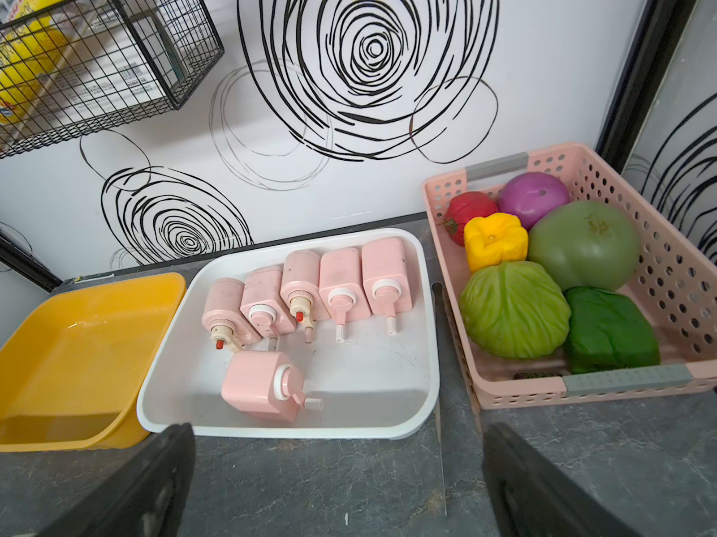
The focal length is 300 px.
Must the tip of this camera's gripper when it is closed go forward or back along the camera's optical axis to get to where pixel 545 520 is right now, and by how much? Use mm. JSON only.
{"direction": "back", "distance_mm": 23}

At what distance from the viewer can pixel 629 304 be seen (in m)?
0.297

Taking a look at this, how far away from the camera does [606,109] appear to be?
17.25 inches

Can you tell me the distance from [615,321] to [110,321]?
75.5 centimetres

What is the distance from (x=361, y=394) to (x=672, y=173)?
44.9 centimetres

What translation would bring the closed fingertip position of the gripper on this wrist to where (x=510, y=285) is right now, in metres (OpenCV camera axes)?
(0.153, -0.035, 0.208)

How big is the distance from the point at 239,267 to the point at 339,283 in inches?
7.92

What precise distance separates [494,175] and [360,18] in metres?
0.260

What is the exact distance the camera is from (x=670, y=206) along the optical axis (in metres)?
0.400

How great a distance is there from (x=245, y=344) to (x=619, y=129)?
22.90 inches

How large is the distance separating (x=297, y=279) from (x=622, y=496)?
1.156 feet

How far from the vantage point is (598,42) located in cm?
38.8

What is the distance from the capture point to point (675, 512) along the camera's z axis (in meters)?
0.252

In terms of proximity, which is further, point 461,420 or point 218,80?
point 218,80

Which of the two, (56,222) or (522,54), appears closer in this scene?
(522,54)

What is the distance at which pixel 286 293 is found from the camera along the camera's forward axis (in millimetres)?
380

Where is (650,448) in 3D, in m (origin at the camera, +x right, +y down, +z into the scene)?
(0.249, 0.144, 0.277)

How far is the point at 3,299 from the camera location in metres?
0.636

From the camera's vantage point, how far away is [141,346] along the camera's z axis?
0.486 m

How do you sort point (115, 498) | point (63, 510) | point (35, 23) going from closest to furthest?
point (115, 498) < point (35, 23) < point (63, 510)

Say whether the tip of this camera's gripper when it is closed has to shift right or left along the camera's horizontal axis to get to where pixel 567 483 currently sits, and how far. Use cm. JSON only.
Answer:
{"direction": "right", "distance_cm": 5.4}

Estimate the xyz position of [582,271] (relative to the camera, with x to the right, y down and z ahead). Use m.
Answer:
(0.226, 0.003, 0.324)

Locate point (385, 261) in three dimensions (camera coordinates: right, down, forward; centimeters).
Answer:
(3.1, -0.9, 37.0)

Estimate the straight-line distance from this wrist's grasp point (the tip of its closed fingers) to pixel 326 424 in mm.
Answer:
278

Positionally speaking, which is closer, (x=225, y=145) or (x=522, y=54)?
(x=522, y=54)

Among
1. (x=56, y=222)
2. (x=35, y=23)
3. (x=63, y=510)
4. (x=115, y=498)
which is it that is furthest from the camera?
(x=56, y=222)

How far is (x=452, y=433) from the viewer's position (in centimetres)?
31.6
